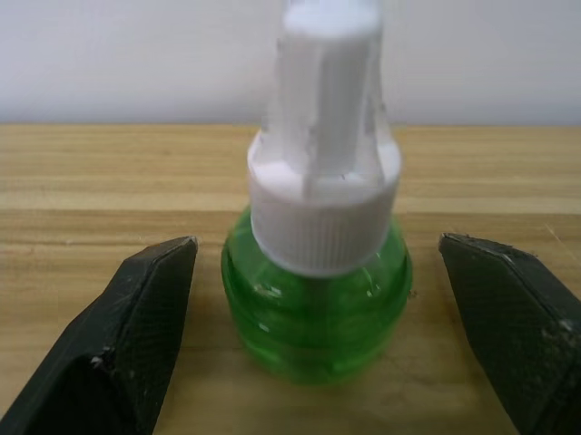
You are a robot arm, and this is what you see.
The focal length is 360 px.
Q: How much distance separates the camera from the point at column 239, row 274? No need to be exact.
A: I'd estimate 0.07 m.
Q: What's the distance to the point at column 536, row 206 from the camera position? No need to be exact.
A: The depth is 0.12 m.
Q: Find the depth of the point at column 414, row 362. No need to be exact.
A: It's roughly 0.09 m from the lens.
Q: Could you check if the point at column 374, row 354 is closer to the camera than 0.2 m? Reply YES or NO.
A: YES
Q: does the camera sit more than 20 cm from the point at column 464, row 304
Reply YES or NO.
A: NO
